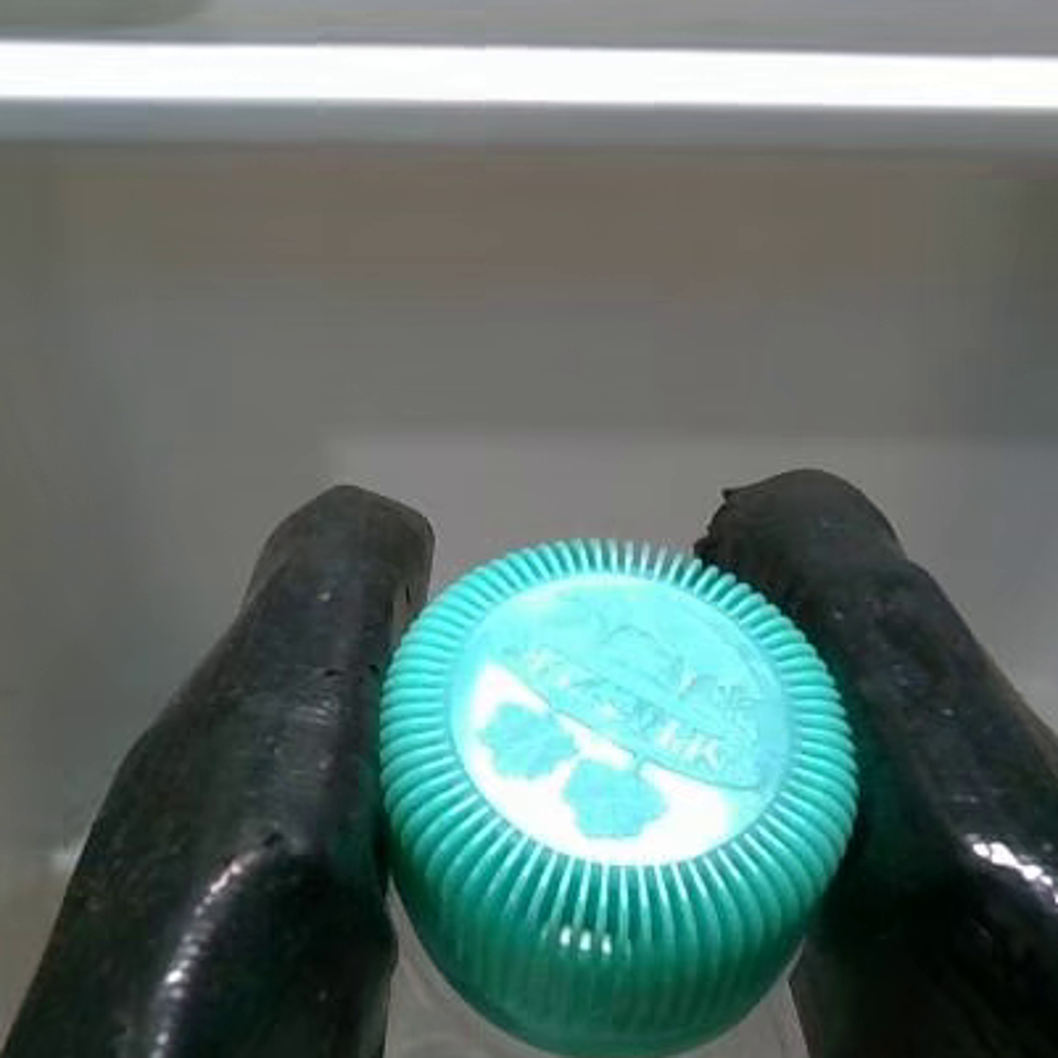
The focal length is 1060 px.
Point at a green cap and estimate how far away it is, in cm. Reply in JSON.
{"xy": [618, 753], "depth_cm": 6.6}
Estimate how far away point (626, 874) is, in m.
0.061
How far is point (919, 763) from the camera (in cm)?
6.2
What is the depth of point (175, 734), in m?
0.064
